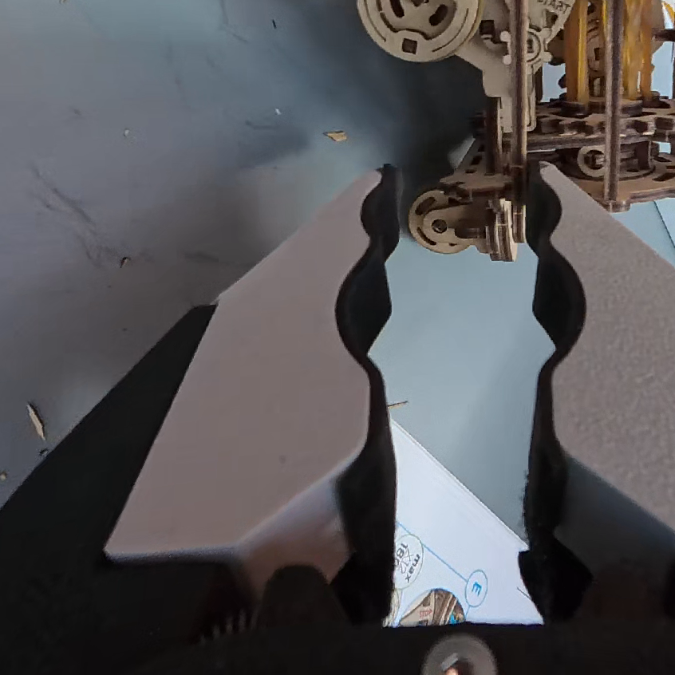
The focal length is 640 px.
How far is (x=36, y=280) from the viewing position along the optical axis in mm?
138

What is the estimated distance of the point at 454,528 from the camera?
198mm

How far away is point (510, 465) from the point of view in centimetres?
21.2

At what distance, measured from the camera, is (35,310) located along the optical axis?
139 millimetres

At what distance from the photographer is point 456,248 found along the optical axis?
6.10 inches

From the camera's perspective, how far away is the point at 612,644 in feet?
0.18

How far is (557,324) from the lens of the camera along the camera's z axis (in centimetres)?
10.4
